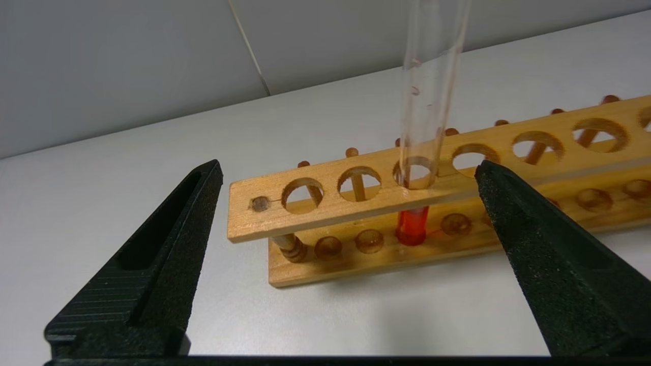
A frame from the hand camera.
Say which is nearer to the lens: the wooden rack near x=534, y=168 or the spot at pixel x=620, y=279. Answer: The spot at pixel x=620, y=279.
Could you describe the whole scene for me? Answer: A wooden rack with a row of round holes sits on a white surface in front of a grey panel. One clear tube with red at its bottom end stands in the rack, and the other holes in view look empty. Two black gripper fingers reach in from the left and right edges.
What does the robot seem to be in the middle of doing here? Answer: Handling a test tube at a rack
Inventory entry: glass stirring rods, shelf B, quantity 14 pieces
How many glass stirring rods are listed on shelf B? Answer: 14 pieces
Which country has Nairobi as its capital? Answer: Kenya
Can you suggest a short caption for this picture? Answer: Lone tube between black gripper fingers
